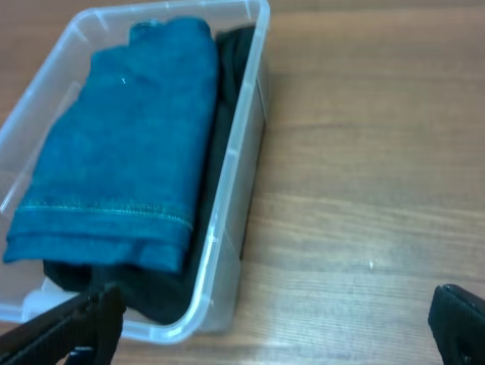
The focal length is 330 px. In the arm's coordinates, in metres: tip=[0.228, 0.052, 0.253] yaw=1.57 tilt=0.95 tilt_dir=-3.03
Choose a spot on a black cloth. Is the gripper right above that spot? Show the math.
Black cloth: pixel (158, 291)
Going straight down, the gripper lands at: (317, 347)
Gap right in the image ≈ -0.135 m
Gap up in the image ≈ 0.041 m
Image right, in the arm's axes = (cos(yaw), sin(yaw)) = (cos(1.57), sin(1.57)) = (0.001, 1.000)
Image up, in the arm's axes = (-sin(yaw), cos(yaw)) = (-1.000, 0.001)
Move = gap right × image right + gap up × image up = -0.135 × (0.001, 1.000) + 0.041 × (-1.000, 0.001) = (-0.041, -0.135) m
Target = tip + move = (0.228, 0.052) + (-0.041, -0.135) = (0.187, -0.083) m
Distance to move = √((-0.041)² + (-0.135)²) = 0.141 m
Lined up (within 0.02 m)? 0.141 ≥ 0.02, so no
